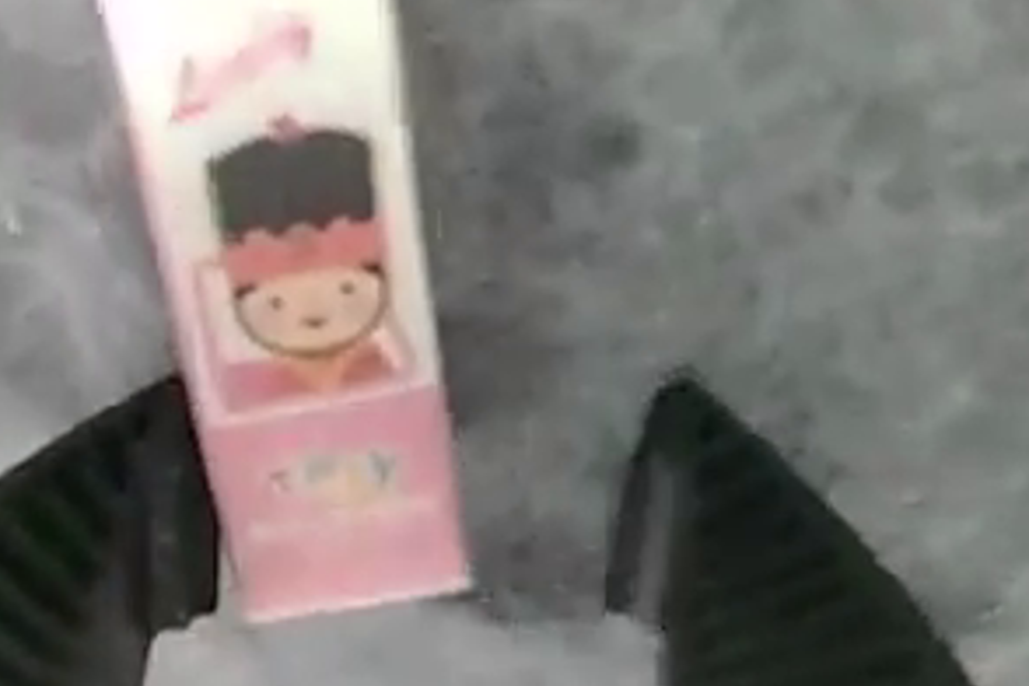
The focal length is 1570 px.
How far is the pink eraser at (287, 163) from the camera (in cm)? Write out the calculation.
Real size: about 1.6 cm
Edges: (140, 182), (407, 149)
Apparent size = sqrt((407 - 140)^2 + (182 - 149)^2) = 269 px
Distance from the camera = focal length * real size / apparent size = 1570 * 1.6 / 269 = 9.3 cm
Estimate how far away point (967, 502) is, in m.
0.120
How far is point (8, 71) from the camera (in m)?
0.108
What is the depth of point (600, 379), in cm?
11.7
